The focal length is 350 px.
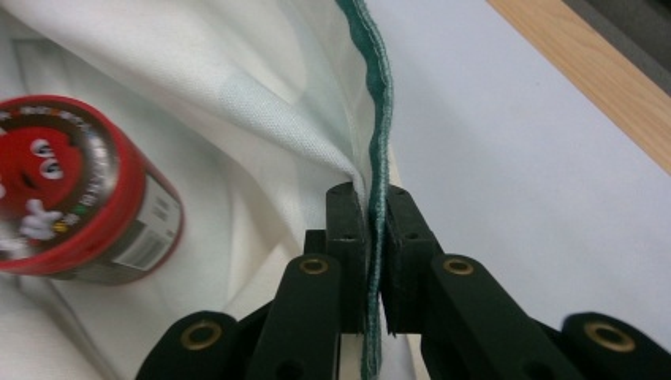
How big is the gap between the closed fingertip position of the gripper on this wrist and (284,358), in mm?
67

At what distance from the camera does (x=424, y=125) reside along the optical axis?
0.230m

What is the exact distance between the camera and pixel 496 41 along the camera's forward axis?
263mm

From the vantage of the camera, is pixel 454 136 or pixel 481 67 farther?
pixel 481 67

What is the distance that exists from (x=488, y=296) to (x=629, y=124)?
1.015ft

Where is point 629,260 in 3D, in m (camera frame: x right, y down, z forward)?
(0.186, 0.045, 0.216)

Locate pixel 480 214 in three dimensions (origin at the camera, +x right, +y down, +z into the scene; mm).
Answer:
(91, 16, 214)

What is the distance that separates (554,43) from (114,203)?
1.135 ft

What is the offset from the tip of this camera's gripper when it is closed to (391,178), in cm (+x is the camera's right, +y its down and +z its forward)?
(2.6, -1.4, 10.1)

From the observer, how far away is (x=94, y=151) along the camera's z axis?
0.121 meters

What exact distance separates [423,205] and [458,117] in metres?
0.070

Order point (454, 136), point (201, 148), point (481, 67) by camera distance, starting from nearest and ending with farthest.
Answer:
point (201, 148)
point (454, 136)
point (481, 67)

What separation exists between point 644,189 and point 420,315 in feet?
0.824

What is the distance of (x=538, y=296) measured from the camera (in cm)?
20.1

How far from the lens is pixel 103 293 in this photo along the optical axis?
0.171 m

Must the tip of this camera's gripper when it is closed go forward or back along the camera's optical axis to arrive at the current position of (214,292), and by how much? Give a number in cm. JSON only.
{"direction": "forward", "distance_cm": 6.5}

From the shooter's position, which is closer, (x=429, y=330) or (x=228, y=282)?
(x=429, y=330)

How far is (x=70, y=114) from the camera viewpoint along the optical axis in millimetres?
124

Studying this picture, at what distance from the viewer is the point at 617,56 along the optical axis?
0.300 metres

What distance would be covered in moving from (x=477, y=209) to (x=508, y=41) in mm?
144

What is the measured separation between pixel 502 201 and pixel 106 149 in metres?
0.213

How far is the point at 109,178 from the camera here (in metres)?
0.119

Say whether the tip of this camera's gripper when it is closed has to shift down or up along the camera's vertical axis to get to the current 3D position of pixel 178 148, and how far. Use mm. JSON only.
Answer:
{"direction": "up", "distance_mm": 31}

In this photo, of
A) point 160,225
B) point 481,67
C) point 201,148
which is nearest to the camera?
point 160,225

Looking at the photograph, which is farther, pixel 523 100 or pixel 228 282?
pixel 523 100

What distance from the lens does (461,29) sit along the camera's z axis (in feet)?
0.861

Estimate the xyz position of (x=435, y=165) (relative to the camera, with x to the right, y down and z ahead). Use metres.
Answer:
(0.065, -0.015, 0.221)
